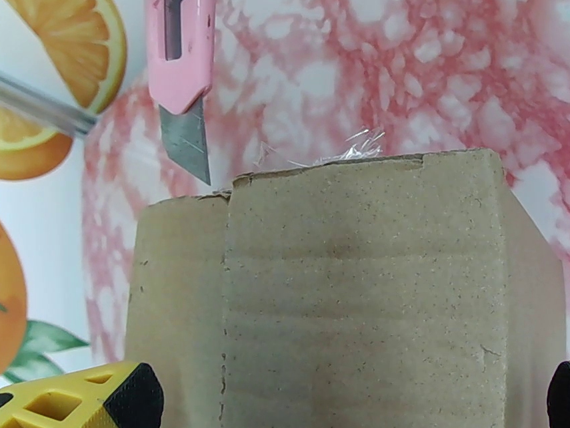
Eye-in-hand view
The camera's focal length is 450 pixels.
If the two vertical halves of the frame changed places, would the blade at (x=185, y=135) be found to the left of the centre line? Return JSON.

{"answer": "no"}

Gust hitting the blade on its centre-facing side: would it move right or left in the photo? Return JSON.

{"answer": "left"}

